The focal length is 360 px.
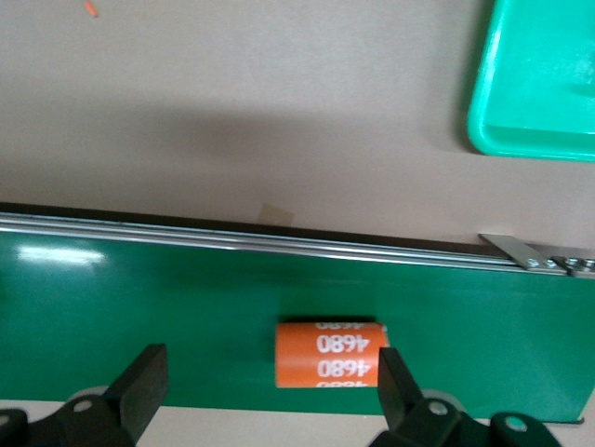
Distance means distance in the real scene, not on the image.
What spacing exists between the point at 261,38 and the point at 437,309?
243 millimetres

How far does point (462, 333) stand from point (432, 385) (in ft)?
0.180

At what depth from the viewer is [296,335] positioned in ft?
0.844

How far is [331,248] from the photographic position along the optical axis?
268 mm

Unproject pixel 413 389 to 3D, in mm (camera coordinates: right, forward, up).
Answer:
(37, 116, -53)

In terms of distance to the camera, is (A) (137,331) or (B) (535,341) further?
(B) (535,341)

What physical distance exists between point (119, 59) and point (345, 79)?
0.170 metres

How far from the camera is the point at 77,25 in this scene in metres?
0.256

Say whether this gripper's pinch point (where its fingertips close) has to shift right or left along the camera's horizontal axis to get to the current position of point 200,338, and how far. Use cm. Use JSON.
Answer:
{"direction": "left", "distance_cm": 6.5}

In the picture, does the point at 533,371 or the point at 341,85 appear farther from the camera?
the point at 533,371

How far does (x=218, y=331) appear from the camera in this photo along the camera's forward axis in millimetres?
273

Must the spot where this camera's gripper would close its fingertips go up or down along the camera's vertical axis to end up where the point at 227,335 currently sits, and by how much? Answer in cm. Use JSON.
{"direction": "down", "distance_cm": 2.5}

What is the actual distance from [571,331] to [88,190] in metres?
0.417

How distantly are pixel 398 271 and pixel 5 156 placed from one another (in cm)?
32.2

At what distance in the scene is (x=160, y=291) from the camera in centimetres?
25.7

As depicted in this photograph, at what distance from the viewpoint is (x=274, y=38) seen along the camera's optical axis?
265 millimetres

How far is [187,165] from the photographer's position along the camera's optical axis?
0.974ft

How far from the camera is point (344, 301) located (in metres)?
0.268

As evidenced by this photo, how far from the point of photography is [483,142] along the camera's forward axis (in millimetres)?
276

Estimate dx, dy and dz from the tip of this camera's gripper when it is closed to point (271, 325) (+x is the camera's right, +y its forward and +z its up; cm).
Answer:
(-1.0, 10.9, -1.6)

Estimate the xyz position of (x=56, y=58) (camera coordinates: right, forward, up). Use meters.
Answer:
(-0.180, 0.263, 0.123)

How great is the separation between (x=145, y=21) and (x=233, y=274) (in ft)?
0.632

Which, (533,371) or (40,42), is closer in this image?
(40,42)

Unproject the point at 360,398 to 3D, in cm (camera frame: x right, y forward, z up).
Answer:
(5.1, 30.4, -14.7)

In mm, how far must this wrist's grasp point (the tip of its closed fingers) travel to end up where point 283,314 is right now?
106
